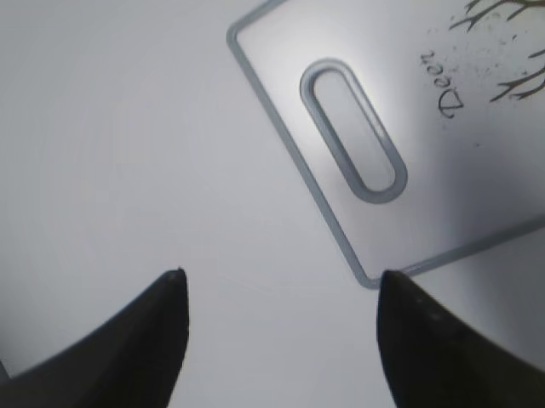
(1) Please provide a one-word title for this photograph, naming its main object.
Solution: Board
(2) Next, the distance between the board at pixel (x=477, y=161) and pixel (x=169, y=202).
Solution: 233 millimeters
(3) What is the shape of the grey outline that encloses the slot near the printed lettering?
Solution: An elongated oval with rounded ends
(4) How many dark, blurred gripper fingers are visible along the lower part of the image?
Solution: Two gripper fingers
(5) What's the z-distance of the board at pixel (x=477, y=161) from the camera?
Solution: 274 millimeters
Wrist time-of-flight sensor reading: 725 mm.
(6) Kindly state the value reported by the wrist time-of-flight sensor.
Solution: The wrist time-of-flight sensor reports 725 mm.
